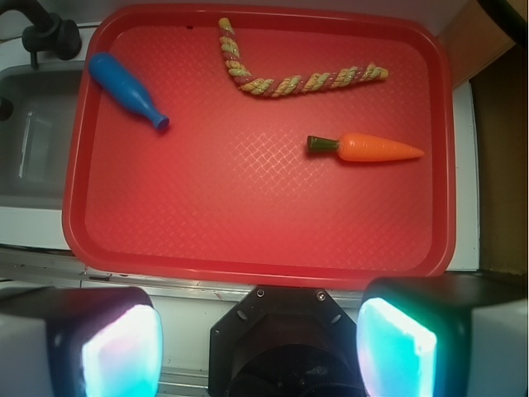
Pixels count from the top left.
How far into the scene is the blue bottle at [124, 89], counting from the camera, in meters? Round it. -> It's 0.28 meters away.
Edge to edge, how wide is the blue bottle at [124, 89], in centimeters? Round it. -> roughly 3 centimeters
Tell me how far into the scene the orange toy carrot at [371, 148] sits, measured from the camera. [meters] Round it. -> Maybe 0.28 meters.
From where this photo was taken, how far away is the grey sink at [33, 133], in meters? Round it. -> Looks like 0.32 meters.
